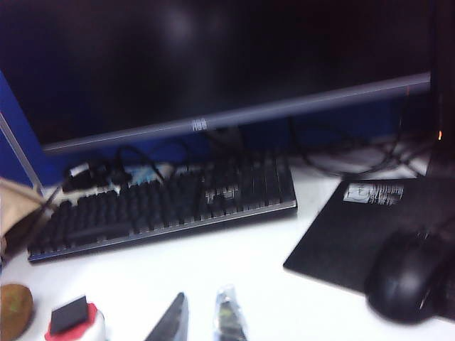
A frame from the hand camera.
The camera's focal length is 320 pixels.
In the left-right direction, how far is the kiwi located at (x=14, y=309) from the fingers?
Answer:
In the left-right direction, the kiwi located at (x=14, y=309) is displaced from the claw by 25.1 centimetres left.
distance left right from fingers to the mouse located at (x=405, y=285)?
Answer:
The side offset from the fingertips to the mouse located at (x=405, y=285) works out to 15.8 centimetres right.
What tool-frame translation puts the tip on the doll located at (x=75, y=322)?
Answer:
The displacement from the fingertips to the doll located at (x=75, y=322) in the end-effector frame is 14.4 centimetres left, 20.6 centimetres down and 12.4 centimetres forward.
After going 8 centimetres forward, am I still short of the kiwi located at (x=14, y=309)? Answer yes or no.
Answer:
Yes.
how far ahead along the gripper direction is the mouse located at (x=405, y=285)
Answer:
Ignoring sideways offset, the mouse located at (x=405, y=285) is ahead of the fingertips along the gripper's pointing direction by 13.0 centimetres.
